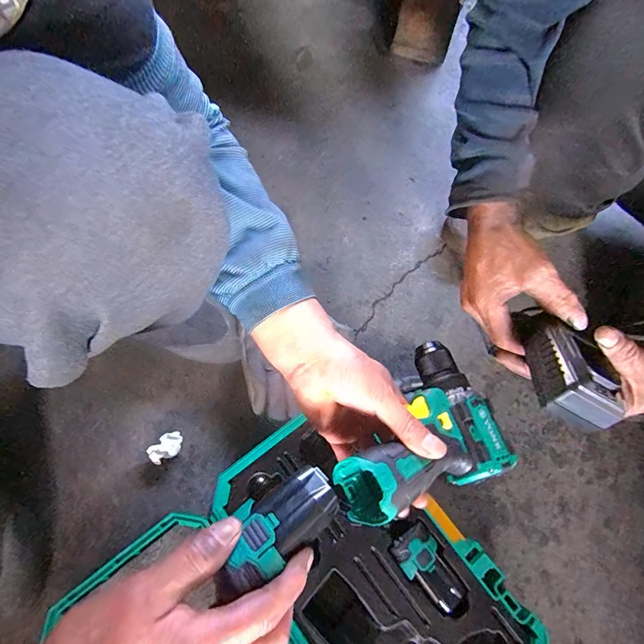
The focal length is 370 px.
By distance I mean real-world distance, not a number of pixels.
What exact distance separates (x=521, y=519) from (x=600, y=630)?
0.488 ft

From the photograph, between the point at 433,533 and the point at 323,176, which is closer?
the point at 433,533

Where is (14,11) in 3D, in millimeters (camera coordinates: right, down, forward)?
(-151, -152, 182)

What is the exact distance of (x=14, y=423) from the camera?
495 millimetres

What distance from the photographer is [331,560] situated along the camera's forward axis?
0.434m

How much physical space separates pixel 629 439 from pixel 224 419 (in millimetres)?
575

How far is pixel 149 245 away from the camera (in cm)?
17.0

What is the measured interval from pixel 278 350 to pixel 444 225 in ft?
1.394

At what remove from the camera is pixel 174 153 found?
0.572 feet

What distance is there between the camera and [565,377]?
11.60 inches

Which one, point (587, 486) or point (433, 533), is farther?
point (587, 486)

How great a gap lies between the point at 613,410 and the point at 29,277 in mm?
385

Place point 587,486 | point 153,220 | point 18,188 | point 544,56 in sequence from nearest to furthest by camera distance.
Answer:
point 18,188 → point 153,220 → point 544,56 → point 587,486

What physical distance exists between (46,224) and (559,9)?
380 millimetres

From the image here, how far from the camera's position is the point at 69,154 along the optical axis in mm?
143

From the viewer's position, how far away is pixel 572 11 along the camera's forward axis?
283 millimetres

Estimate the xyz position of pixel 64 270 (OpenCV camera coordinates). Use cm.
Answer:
(-10.3, -2.1, 14.8)

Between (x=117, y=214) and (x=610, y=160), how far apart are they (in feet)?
1.339

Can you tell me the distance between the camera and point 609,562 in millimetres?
488

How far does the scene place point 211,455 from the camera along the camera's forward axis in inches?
20.50

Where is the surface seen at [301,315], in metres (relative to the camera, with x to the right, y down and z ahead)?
(-0.018, -0.006, 0.320)

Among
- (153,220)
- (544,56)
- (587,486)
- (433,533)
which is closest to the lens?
(153,220)
